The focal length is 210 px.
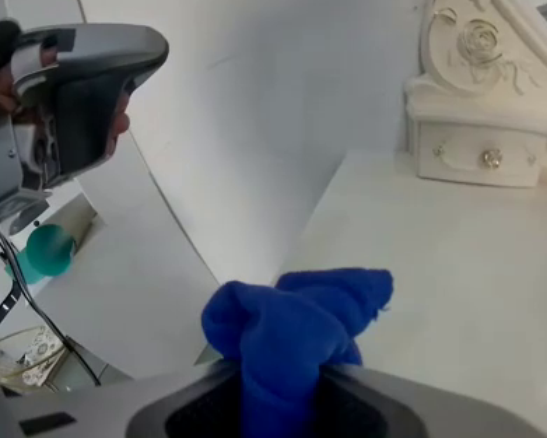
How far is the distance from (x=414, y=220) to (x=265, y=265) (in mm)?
642

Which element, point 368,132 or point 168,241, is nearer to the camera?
point 368,132

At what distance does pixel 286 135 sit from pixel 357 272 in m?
0.43

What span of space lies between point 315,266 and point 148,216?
2.568 feet

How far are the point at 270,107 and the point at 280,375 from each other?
489 millimetres

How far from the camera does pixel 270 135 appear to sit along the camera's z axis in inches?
19.16

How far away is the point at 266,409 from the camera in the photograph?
64 millimetres

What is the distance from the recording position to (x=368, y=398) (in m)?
0.05

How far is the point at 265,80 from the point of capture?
419 millimetres

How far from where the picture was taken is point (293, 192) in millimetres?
546

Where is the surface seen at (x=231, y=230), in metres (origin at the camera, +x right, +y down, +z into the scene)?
(-0.151, 0.039, 0.752)

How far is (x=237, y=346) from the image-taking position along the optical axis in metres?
0.09

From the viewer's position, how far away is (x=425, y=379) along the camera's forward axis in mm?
77

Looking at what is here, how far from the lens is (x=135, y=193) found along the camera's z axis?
2.339 ft

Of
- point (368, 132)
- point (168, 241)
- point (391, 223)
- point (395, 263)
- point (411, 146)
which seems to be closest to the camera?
point (395, 263)

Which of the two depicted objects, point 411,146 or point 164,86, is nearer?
point 411,146

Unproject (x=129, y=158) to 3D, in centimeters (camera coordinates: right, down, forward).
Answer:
(-51.7, -23.2, 68.8)

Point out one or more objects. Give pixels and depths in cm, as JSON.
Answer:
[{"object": "blue cloth", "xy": [302, 329], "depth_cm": 7.7}]
